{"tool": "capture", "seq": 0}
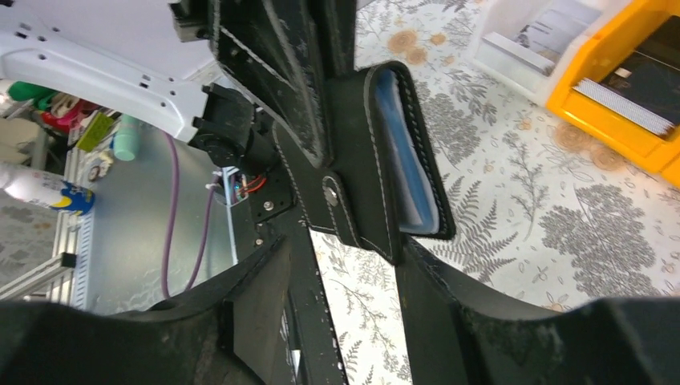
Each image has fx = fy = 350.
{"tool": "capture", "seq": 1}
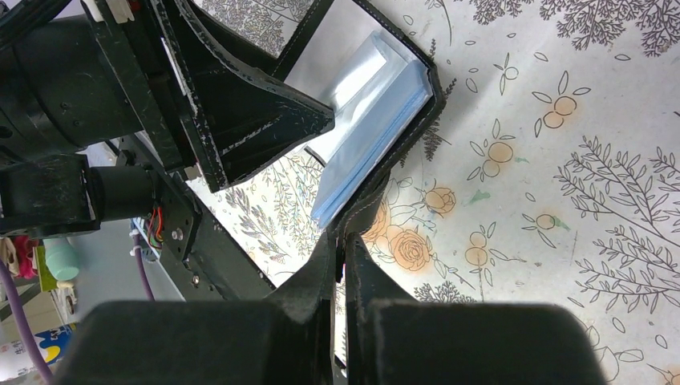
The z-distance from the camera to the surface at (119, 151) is 46.3 centimetres.
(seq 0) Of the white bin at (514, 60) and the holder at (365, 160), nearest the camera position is the holder.
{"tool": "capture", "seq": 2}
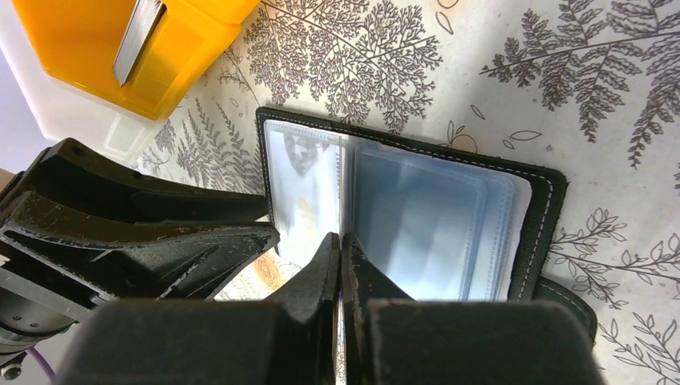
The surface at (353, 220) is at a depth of 18.2 centimetres.
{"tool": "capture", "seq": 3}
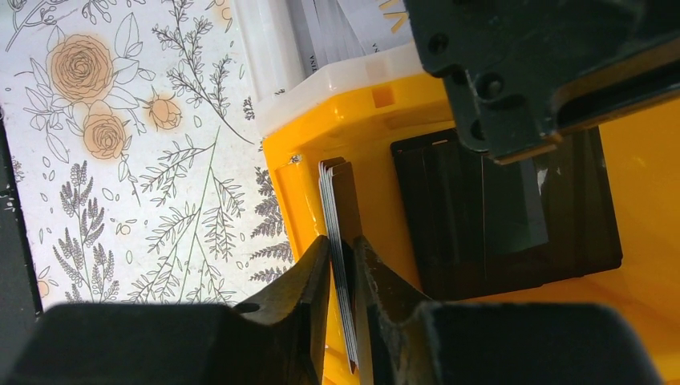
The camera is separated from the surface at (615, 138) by 16.8 centimetres.
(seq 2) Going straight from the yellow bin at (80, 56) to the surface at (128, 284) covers 14.1 centimetres.
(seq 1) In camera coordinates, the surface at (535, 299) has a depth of 18.5 centimetres.
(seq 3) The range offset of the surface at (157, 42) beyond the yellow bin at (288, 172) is 4.2 centimetres.
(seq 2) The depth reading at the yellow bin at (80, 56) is 20.7 centimetres.
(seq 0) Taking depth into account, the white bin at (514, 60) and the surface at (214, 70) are 56.7 centimetres apart.
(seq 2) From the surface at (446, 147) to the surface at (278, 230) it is 13.0 centimetres.
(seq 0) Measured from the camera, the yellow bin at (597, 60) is 34.5 centimetres away.
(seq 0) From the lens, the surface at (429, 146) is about 13.1 centimetres away.
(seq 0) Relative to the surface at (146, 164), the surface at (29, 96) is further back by 12.5 centimetres.
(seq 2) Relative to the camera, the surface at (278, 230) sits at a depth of 22.8 centimetres.
